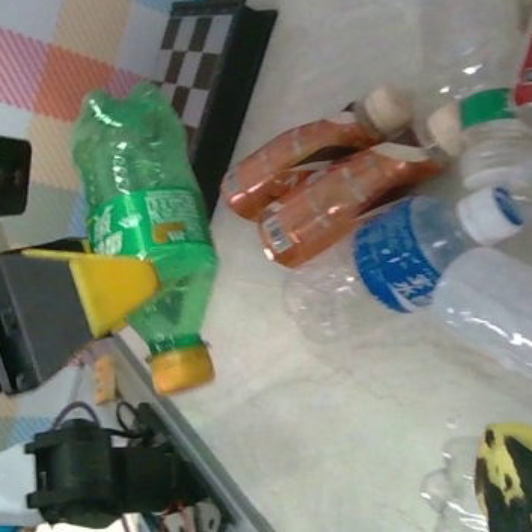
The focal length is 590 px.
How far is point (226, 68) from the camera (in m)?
0.60
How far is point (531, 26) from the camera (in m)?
0.30
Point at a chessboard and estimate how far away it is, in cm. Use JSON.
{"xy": [216, 38], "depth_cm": 62.0}
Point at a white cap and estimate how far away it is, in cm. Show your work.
Location: (490, 216)
Endpoints: (477, 192), (501, 239)
Size in pixels = √((501 - 477)² + (239 - 192)²) = 53 px
Actual size ≈ 2.8 cm
Depth = focal length × actual size / size in pixels = 590 × 2.8 / 53 = 31.2 cm
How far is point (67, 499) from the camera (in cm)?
50.1
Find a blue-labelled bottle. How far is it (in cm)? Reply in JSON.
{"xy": [397, 256], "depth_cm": 34.3}
